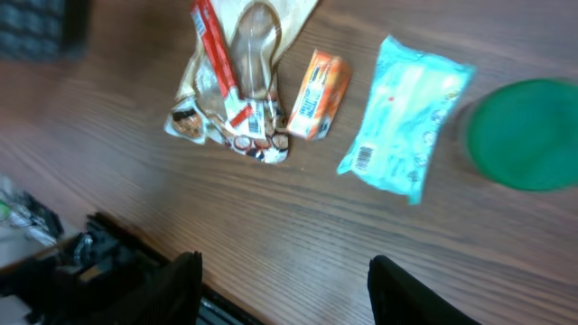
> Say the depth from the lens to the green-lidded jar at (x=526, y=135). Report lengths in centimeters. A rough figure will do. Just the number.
17
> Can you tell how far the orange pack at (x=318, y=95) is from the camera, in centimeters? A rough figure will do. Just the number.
25
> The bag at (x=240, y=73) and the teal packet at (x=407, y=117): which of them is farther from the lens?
bag
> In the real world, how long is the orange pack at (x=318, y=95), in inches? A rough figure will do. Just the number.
3
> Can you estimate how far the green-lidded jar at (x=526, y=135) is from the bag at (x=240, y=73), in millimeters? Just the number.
248
